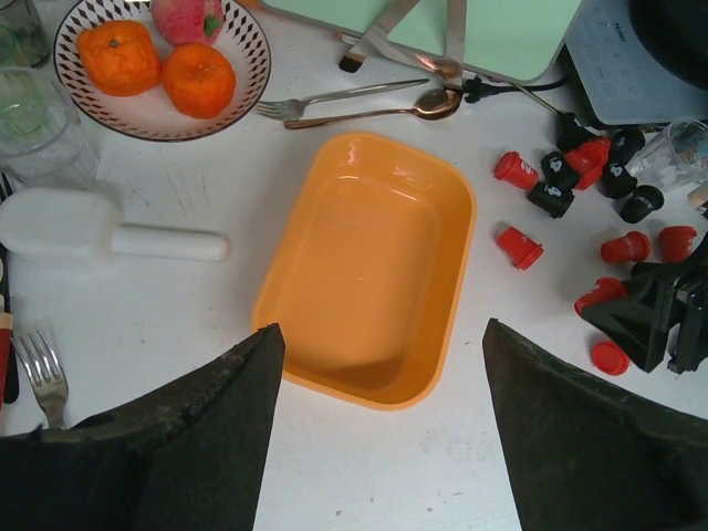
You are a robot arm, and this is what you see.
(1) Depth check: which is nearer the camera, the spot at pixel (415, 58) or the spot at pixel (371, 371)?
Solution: The spot at pixel (371, 371)
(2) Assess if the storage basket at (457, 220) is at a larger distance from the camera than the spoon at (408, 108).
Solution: No
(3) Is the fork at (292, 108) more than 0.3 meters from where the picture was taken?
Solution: Yes
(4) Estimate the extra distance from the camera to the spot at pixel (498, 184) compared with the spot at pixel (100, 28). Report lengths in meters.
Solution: 0.116 meters
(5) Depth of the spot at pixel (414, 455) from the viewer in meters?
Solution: 0.399 meters
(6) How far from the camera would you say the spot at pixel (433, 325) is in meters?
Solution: 0.401 meters
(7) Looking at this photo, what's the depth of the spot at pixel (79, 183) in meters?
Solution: 0.395 meters
